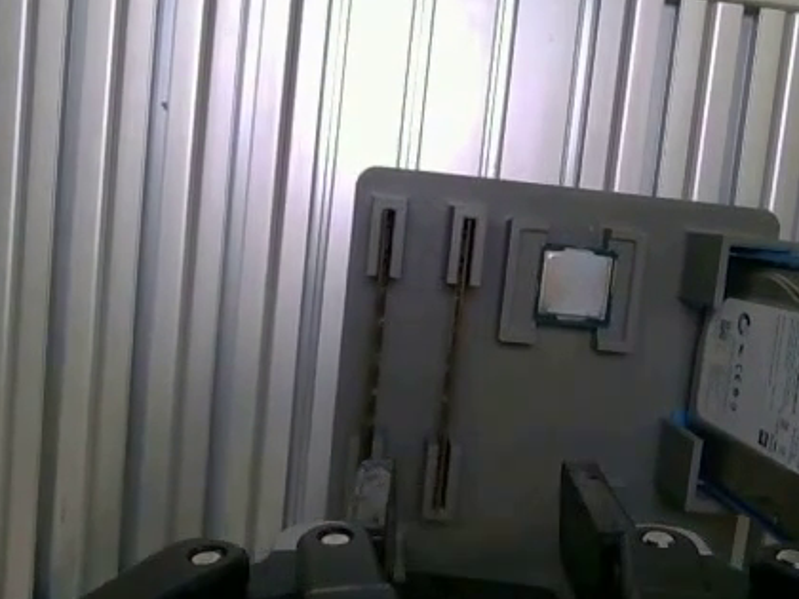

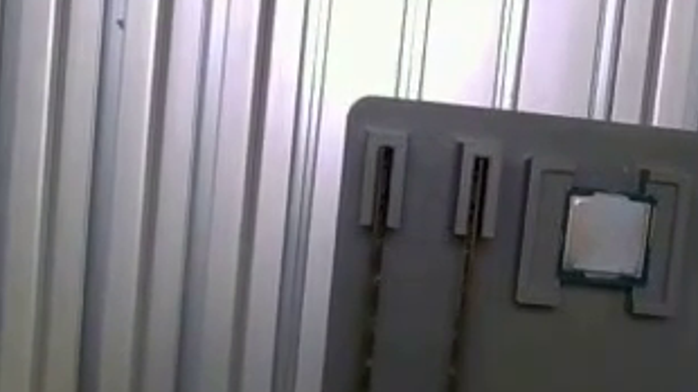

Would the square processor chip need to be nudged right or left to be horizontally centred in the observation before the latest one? left
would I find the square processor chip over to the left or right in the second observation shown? right
